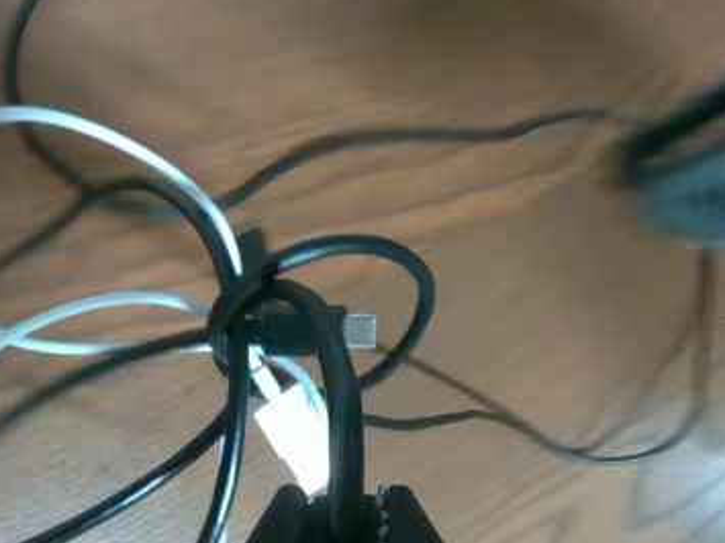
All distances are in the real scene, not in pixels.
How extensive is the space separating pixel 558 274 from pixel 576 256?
0.074 ft

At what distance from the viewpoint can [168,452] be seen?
0.293 metres

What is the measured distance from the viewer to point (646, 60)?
51.9 centimetres

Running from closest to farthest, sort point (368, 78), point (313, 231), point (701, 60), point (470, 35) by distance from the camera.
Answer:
point (313, 231)
point (368, 78)
point (470, 35)
point (701, 60)

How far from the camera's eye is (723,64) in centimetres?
57.2

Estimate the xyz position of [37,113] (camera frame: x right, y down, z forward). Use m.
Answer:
(-0.145, -0.070, 0.293)

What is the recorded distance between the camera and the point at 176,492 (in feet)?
0.955

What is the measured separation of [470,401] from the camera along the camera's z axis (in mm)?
378

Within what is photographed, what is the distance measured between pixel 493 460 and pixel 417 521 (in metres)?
0.316

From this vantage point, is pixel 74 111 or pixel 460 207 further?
pixel 460 207

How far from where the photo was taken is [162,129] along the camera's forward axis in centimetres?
32.0

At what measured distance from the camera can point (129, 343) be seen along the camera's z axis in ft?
0.962

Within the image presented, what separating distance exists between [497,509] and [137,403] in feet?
0.688

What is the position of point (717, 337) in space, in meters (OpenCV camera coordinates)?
(0.266, 0.050, 0.500)

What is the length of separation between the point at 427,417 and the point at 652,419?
18.4 cm

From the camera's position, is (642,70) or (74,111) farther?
(642,70)

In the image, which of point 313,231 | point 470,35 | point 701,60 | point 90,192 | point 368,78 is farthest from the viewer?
point 701,60

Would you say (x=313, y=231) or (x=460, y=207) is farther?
(x=460, y=207)

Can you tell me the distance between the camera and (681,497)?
450mm

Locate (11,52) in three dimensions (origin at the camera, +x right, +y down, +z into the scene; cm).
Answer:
(-15.6, -9.7, 29.2)

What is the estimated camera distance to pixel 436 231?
38.9 cm

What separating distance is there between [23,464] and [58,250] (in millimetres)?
91

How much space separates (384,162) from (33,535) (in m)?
0.253
